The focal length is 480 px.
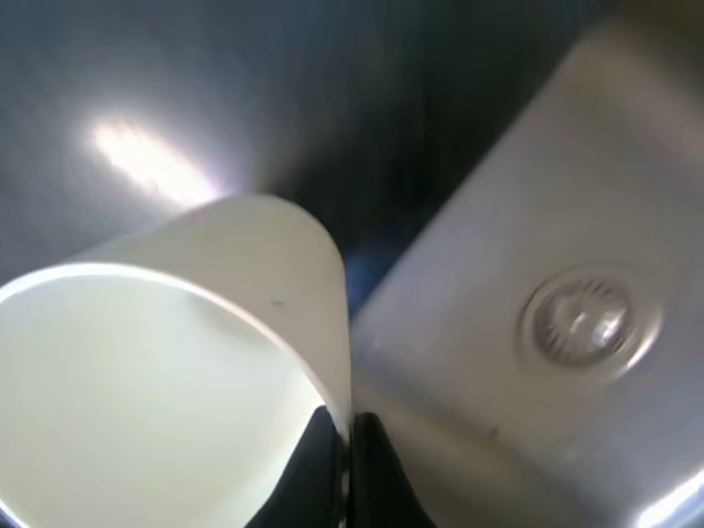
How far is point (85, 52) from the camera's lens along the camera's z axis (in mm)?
178

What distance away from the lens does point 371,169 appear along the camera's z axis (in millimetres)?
191

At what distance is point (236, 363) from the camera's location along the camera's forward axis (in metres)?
0.143

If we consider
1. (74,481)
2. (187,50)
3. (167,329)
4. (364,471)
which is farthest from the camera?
(187,50)

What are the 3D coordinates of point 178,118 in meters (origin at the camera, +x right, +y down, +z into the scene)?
(-0.068, -0.057, 0.186)

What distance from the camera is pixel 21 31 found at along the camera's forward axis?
0.176 meters

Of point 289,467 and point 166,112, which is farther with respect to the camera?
point 166,112

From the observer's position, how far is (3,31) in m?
0.176

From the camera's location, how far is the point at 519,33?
0.563ft

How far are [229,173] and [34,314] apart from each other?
111 mm

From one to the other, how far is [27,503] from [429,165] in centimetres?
16.0

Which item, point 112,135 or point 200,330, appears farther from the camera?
point 112,135

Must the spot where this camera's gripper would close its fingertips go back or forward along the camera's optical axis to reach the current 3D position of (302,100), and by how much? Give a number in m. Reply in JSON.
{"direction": "forward", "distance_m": 0.085}

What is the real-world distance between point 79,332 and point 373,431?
7.0cm

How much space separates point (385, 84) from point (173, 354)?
0.120 meters

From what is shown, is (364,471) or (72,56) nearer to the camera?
(364,471)

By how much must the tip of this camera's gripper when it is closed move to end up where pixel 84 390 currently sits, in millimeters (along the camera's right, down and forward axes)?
(-59, -7, 10)

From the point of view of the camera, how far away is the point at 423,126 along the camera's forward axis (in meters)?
0.184

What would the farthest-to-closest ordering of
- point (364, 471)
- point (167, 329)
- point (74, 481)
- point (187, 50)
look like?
1. point (187, 50)
2. point (167, 329)
3. point (74, 481)
4. point (364, 471)

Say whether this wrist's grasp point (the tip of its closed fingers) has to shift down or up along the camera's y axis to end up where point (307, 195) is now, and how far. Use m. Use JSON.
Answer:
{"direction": "up", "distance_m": 0.063}

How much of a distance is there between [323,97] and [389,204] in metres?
0.049

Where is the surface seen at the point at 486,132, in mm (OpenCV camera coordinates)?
(51, -50, 185)

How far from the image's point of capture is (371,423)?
90 millimetres

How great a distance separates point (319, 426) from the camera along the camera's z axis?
3.46 inches

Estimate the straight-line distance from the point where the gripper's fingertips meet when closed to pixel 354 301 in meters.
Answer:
0.117

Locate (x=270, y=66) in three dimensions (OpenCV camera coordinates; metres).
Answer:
(-0.030, -0.073, 0.178)
